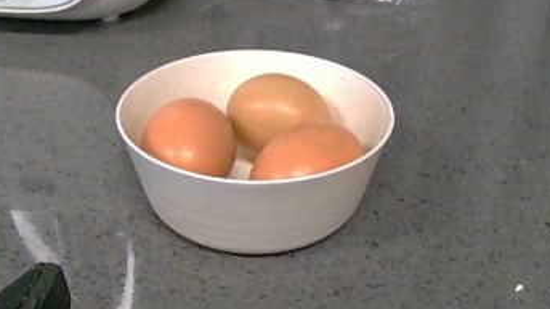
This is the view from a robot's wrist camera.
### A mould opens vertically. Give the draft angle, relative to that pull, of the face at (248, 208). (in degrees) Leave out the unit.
16

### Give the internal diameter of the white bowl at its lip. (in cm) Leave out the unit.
11.2

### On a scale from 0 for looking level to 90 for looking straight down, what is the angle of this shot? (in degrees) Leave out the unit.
32

